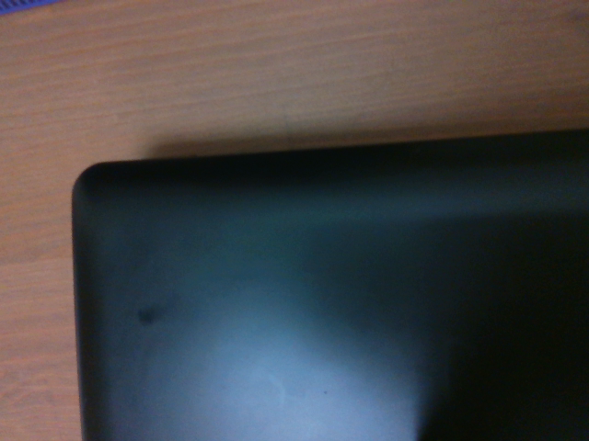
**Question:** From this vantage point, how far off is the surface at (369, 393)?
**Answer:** 16.1 centimeters

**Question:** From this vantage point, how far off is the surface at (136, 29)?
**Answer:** 20.2 centimeters

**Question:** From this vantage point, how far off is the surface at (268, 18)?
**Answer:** 18.6 centimeters

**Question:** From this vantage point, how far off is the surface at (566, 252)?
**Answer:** 14.5 centimeters

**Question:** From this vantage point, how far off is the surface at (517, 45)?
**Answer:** 17.4 centimeters

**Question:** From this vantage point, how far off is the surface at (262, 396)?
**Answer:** 16.7 centimeters

